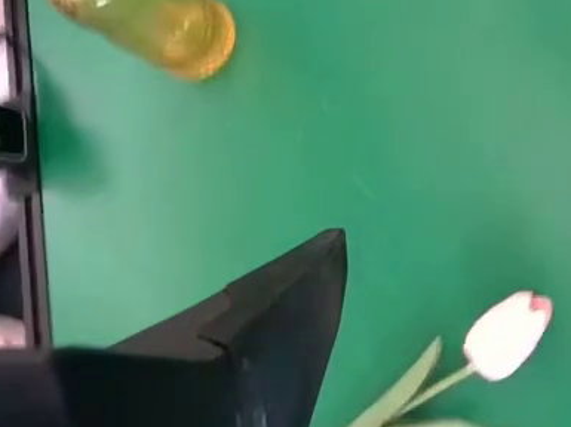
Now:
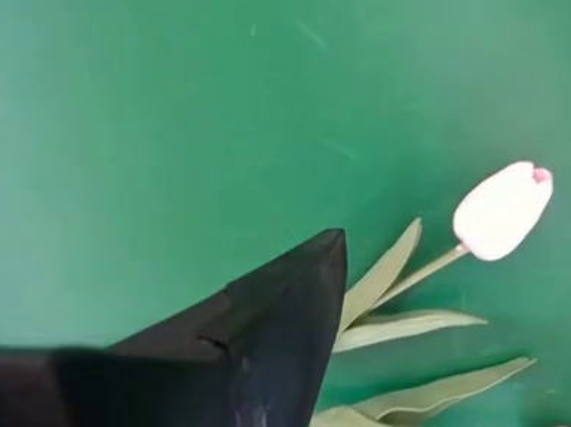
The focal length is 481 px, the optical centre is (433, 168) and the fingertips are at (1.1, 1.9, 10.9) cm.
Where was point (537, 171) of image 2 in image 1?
[537, 298]
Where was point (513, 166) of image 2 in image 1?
[515, 295]
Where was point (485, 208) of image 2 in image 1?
[492, 331]
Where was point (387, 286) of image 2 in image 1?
[410, 396]
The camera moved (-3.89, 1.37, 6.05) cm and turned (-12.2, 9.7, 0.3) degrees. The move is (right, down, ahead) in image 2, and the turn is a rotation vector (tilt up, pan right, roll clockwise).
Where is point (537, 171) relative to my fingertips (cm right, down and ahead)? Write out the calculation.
Match in image 1: (537, 298)
Lens distortion: small
With the camera's turn undone = (537, 298) rotated by (12.2, -9.7, -0.3) degrees = (452, 190)
Disparity in x = 452 − 537 = -85 px
Pixels from centre = 452 − 433 = 19 px
Depth = (focal length × move right − pixels from centre × move ahead) / disparity = (481 × (-3.89) − 19 × 6.05) / (-85) = (-1871.09 − 114.95) / (-85) = -1986.04 / (-85) = 23.4 cm
Right of the camera = (x − centre x) × depth / focal length = (537 − 433) × 23.4 / 481 = 5.1 cm
Down from the camera = (y − centre y) × depth / focal length = (171 − 168) × 23.4 / 481 = 0.1 cm
From the fingertips = (right, down, depth) − fingertips = (5.1, 0.1, 23.4) − (1.1, 1.9, 10.9) = (4.0, -1.8, 12.5) cm
Between the fingers? no
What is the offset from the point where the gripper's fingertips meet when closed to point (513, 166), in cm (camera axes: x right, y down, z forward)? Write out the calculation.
Match in image 1: (515, 295)
Lens distortion: small
With the camera's turn undone = (515, 295) rotated by (12.2, -9.7, -0.3) degrees = (432, 188)
Disparity in x = 432 − 513 = -81 px
Pixels from centre = 432 − 433 = -1 px
Depth = (focal length × move right − pixels from centre × move ahead) / disparity = (481 × (-3.89) − (-1) × 6.05) / (-81) = (-1871.09 − (-6.05)) / (-81) = -1865.04 / (-81) = 23.0 cm
Right of the camera = (x − centre x) × depth / focal length = (513 − 433) × 23.0 / 481 = 3.8 cm
Down from the camera = (y − centre y) × depth / focal length = (166 − 168) × 23.0 / 481 = -0.1 cm
From the fingertips = (right, down, depth) − fingertips = (3.8, -0.1, 23.0) − (1.1, 1.9, 10.9) = (2.7, -2.0, 12.1) cm
Between the fingers? no
